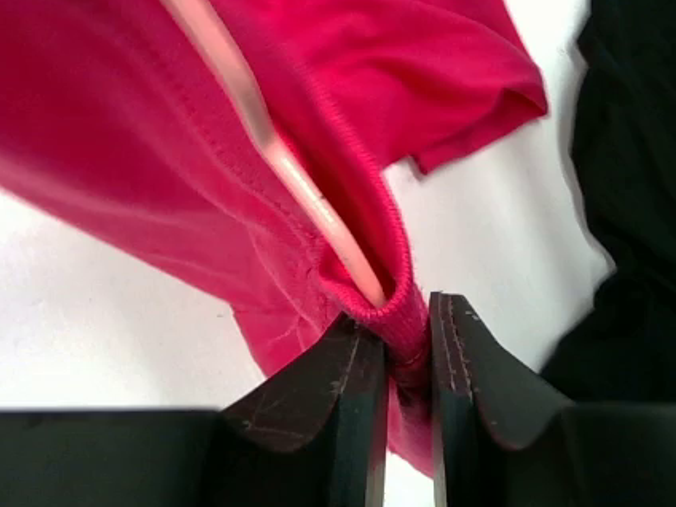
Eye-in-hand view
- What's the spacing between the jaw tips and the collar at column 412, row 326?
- Distance from the fingertips to the collar at column 412, row 326: 42 mm.
